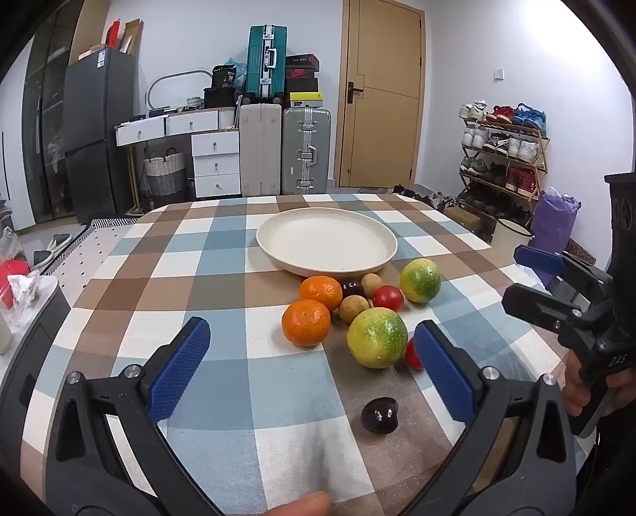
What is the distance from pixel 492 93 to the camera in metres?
1.386

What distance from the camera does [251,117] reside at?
1.633 metres

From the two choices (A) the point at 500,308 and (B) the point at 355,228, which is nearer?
(A) the point at 500,308

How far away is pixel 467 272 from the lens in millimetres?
376

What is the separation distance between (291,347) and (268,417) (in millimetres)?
82

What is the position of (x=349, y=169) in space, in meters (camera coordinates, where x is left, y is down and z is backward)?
(-0.429, -0.887, -2.593)

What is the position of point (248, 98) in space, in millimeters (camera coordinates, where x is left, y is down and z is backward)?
(498, -1202, -1634)

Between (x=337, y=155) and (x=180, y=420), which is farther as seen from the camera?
(x=337, y=155)

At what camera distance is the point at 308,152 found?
5.962ft

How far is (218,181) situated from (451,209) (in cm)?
196.8

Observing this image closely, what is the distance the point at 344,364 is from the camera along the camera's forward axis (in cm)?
22.0

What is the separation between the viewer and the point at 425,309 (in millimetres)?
295

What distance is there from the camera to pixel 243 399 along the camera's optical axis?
0.180 m

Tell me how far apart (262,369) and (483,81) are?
104.33 inches

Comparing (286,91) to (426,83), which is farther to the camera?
(426,83)

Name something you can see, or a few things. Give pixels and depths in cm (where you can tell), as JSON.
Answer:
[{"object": "cream plate", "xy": [274, 243], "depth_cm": 42.0}, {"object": "checked tablecloth", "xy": [222, 396], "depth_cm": 17.9}, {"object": "shoe rack", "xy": [500, 150], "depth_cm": 129.0}, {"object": "dark fridge", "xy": [97, 131]}, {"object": "wooden door", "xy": [383, 95], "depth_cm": 220.9}]

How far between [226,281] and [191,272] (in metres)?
0.069

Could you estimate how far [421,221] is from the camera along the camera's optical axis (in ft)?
1.879
